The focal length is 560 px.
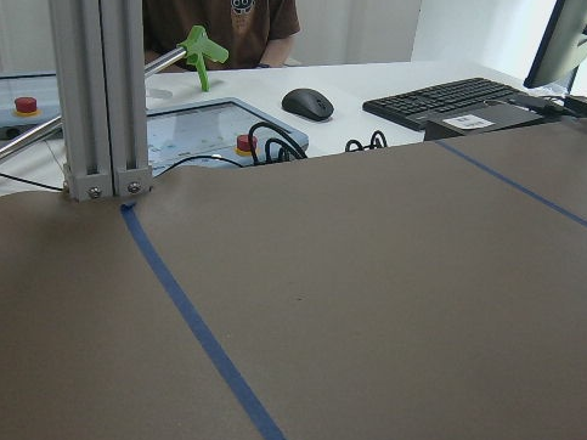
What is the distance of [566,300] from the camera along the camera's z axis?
42.4 cm

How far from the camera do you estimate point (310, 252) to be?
45.3 centimetres

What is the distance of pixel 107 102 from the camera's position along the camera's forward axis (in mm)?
461

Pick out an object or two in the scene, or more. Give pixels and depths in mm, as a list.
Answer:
- keyboard (444,101): 1146 mm
- mouse (308,103): 1030 mm
- aluminium post (99,73): 447 mm
- brown shirt (216,5): 1416 mm

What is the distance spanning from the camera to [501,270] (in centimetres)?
45.5

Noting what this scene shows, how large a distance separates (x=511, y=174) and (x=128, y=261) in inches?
17.18

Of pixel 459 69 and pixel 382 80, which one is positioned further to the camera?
pixel 459 69

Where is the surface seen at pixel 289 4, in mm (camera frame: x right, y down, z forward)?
(-8, -575, 1537)

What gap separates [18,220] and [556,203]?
19.88 inches

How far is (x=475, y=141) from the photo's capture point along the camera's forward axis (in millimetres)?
718

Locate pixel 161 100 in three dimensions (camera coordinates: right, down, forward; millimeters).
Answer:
(-233, -211, 1026)

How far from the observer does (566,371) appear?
35.3 centimetres

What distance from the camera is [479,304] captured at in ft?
1.344

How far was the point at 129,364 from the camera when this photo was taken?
329 mm

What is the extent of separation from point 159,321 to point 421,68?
48.79 inches

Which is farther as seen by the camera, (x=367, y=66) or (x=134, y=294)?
(x=367, y=66)

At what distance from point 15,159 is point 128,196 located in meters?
0.368

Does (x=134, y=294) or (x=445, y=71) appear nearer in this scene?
(x=134, y=294)
